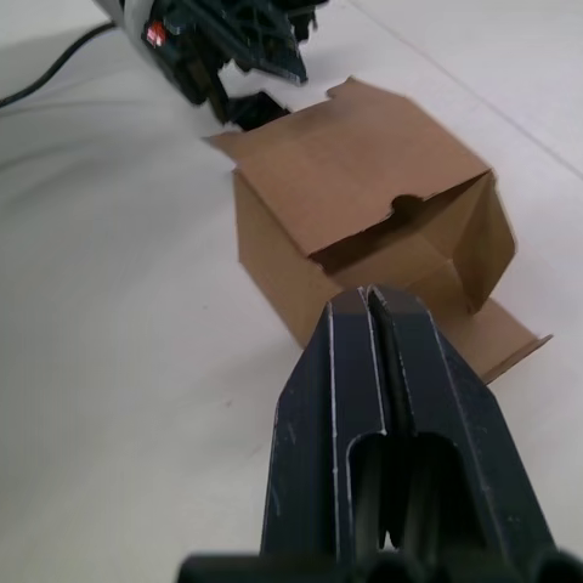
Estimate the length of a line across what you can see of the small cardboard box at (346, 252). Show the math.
True size ≈ 12.5 cm
Edge pixels: (256, 281), (500, 204)
Size in the image = √((500 − 256)² + (281 − 204)²) = 256 px
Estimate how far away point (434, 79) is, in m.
0.378
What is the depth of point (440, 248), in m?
0.260
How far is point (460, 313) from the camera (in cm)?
24.6
